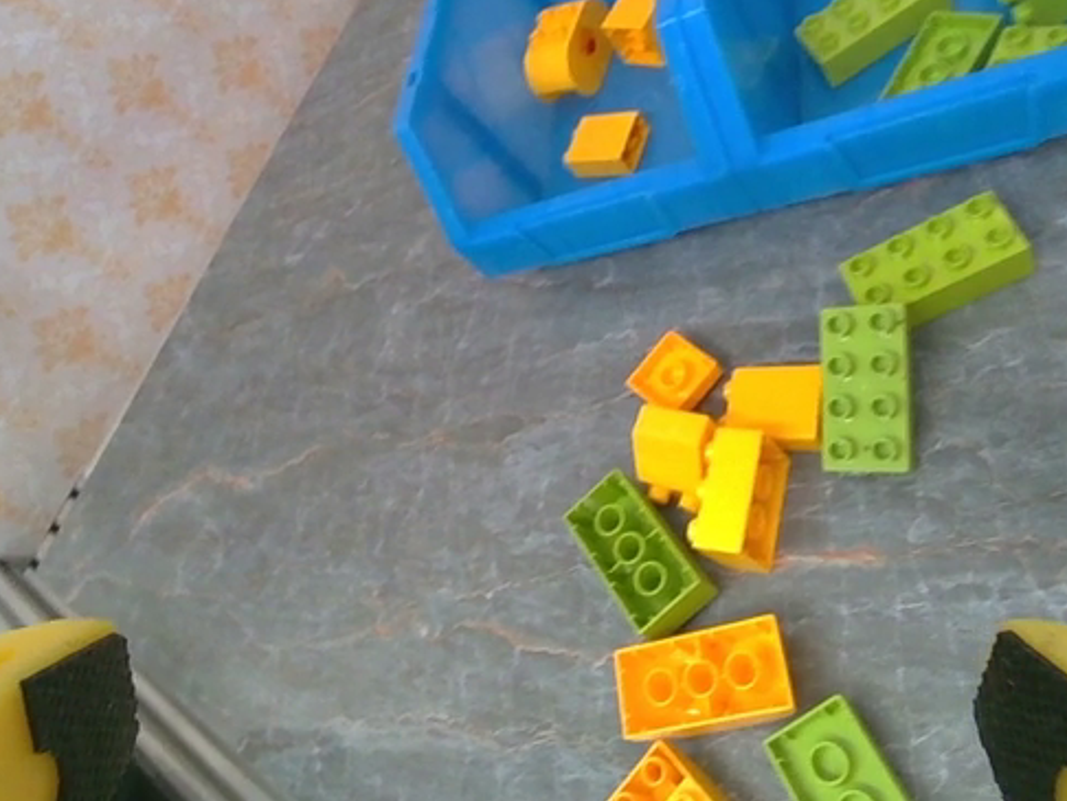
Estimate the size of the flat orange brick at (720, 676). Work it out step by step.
Physical size ≈ 6.5 cm
Endpoints: (619, 697), (787, 663)
Size in the image = √((787 − 619)² + (697 − 663)²) = 171 px
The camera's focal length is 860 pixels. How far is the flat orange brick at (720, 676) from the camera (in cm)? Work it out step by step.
Distance = focal length × physical size / size in the image = 860 × 6.5 / 171 = 32.7 cm
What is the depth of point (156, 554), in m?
0.555
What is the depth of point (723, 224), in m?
0.422
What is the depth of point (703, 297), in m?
0.409
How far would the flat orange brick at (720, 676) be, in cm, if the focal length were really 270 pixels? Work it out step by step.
Distance = focal length × physical size / size in the image = 270 × 6.5 / 171 = 10.3 cm
